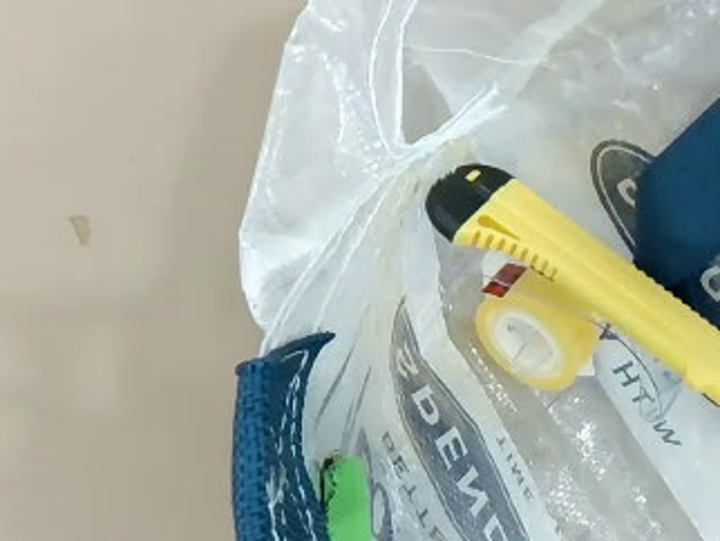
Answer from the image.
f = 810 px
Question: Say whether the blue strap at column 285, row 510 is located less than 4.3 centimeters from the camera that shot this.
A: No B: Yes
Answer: A

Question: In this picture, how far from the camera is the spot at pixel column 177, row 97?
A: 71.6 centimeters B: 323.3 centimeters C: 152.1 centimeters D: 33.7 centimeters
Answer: D

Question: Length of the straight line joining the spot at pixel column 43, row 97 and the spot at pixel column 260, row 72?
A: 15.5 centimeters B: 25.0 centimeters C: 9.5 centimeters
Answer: C

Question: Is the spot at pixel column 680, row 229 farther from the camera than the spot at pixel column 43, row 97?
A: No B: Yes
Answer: A

